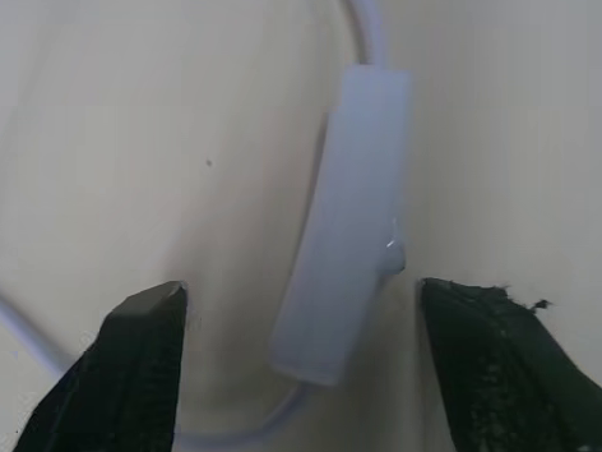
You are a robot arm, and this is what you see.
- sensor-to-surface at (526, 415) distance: 67mm.
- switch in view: 1.
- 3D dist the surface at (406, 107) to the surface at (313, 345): 49mm.
